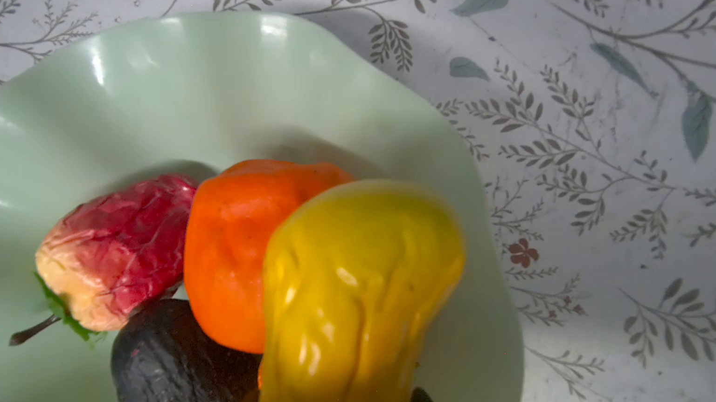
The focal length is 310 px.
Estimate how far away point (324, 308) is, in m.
0.068
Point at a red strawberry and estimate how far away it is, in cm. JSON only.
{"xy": [109, 255], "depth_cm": 12.1}
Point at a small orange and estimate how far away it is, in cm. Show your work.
Pixel: (243, 203)
Edges: (201, 326), (287, 162)
Size in the image = sqrt((287 - 201)^2 + (326 - 162)^2) = 185 px
True size: about 6.2 cm
Distance = focal length * true size / size in the image = 310 * 6.2 / 185 = 10.4 cm
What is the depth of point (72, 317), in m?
0.130
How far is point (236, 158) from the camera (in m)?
0.157
